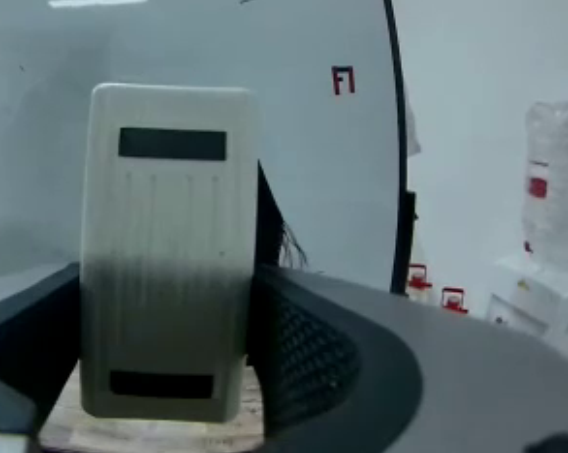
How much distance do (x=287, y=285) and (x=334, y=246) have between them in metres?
0.60

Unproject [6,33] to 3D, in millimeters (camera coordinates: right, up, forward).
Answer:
(-498, 338, 296)

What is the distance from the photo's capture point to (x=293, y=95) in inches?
21.49

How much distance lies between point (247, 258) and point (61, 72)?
537 millimetres

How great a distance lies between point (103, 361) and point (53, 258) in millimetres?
551

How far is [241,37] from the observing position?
18.64 inches

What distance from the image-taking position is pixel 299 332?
0.08 m

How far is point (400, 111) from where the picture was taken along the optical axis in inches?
25.31

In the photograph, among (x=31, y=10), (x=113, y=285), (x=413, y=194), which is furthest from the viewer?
(x=413, y=194)

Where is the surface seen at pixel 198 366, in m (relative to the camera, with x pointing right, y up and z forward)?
(-0.024, -0.047, 0.096)

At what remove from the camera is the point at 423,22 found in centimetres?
148.9

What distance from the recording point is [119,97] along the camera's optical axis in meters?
0.07

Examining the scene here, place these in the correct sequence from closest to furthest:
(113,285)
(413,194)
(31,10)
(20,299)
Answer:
(20,299) < (113,285) < (31,10) < (413,194)

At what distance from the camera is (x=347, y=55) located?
1.848 ft

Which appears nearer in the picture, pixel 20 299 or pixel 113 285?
pixel 20 299

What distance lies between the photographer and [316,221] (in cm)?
64.5

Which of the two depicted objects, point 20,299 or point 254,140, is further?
point 254,140

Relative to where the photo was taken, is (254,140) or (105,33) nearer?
(254,140)

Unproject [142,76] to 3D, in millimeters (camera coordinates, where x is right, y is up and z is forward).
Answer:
(-238, 260, 429)

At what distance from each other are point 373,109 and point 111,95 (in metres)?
0.63

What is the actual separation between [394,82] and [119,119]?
67.9cm

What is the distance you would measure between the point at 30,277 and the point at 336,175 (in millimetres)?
602

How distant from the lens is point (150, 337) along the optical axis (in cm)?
9.0
